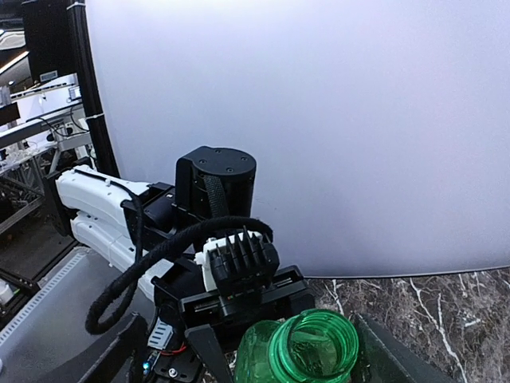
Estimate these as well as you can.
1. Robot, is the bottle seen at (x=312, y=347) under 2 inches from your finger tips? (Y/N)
Y
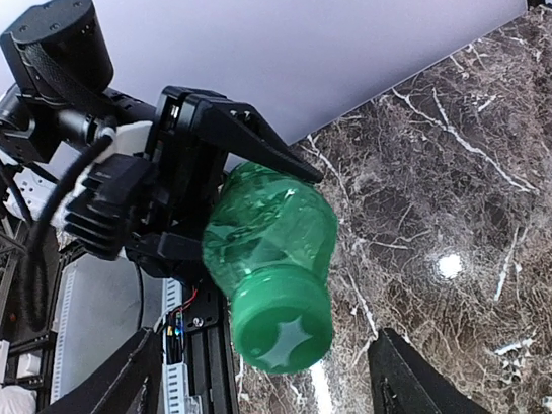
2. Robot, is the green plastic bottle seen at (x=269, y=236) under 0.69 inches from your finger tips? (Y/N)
N
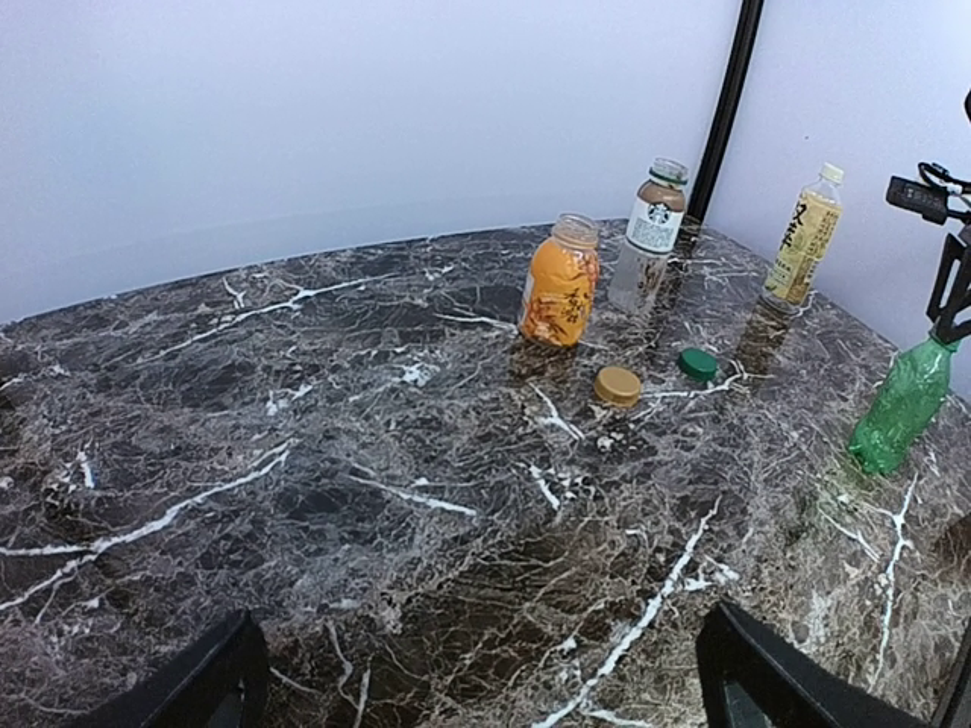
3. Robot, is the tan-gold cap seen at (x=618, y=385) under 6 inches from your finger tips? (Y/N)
N
